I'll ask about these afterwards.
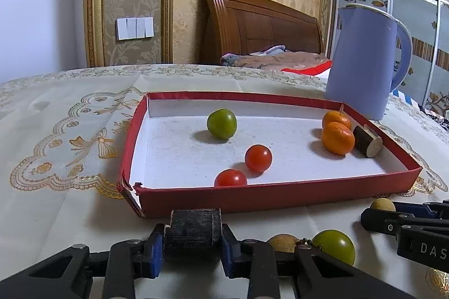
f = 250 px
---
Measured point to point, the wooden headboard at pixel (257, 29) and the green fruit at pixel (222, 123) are 139.3 centimeters apart.
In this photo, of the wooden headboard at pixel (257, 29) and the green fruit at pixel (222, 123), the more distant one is the wooden headboard.
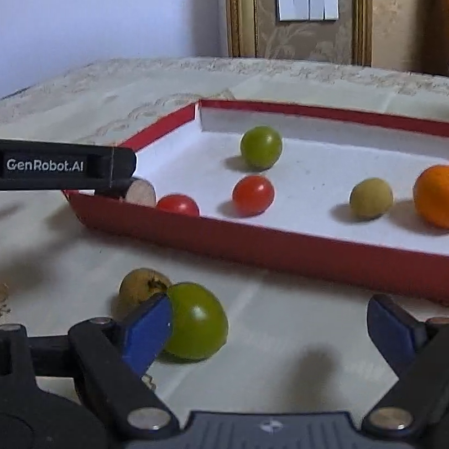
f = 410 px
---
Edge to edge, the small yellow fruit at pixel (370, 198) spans 2.9 centimeters.
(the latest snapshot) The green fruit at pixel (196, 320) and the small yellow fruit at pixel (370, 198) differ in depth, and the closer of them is the green fruit.
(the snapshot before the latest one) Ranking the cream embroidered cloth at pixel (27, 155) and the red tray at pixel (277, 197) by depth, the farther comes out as the cream embroidered cloth.
